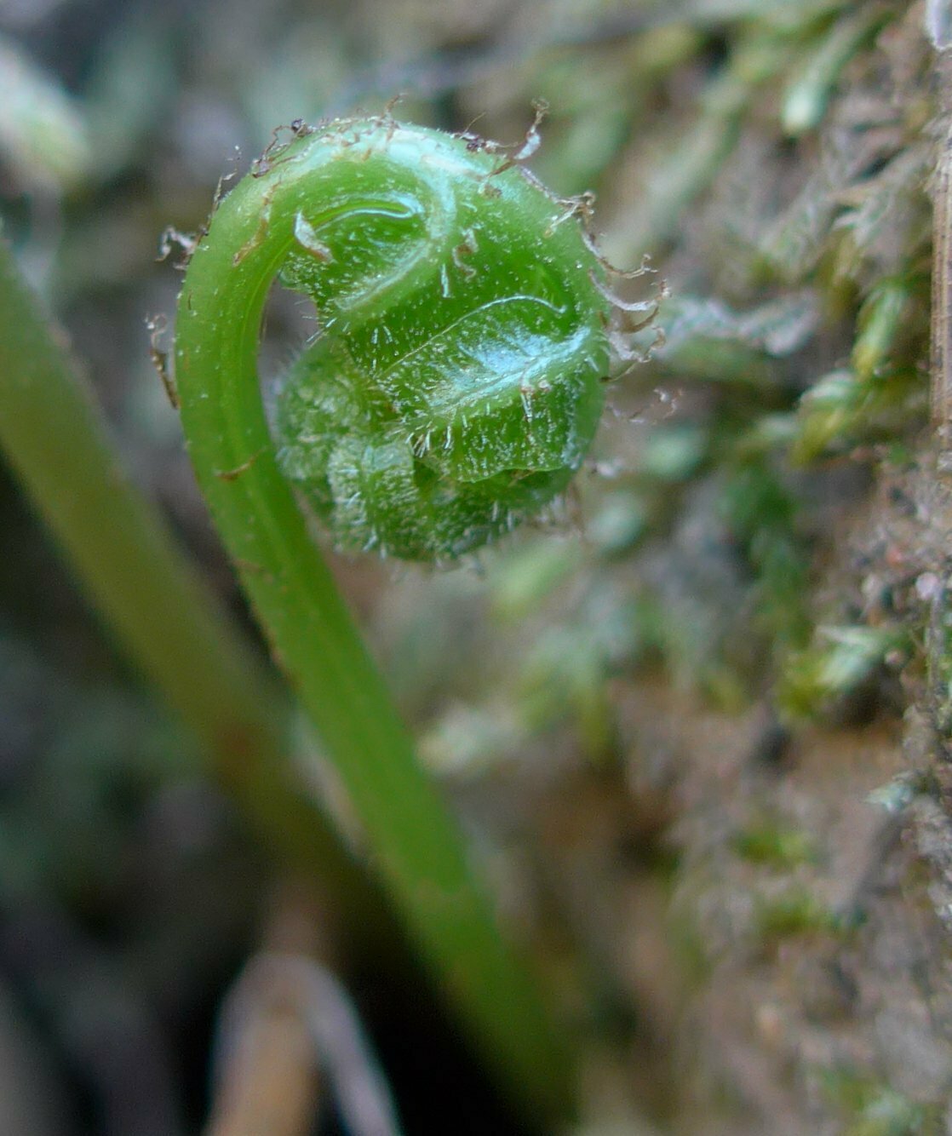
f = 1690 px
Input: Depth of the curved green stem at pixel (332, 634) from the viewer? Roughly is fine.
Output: Somewhere near 3 cm.
